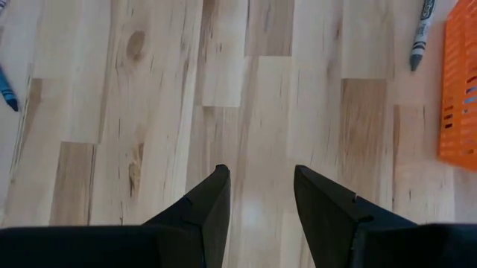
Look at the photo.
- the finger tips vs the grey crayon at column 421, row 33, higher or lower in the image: lower
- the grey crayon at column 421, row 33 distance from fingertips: 20 cm
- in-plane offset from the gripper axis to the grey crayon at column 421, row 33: right: 14 cm and up: 6 cm
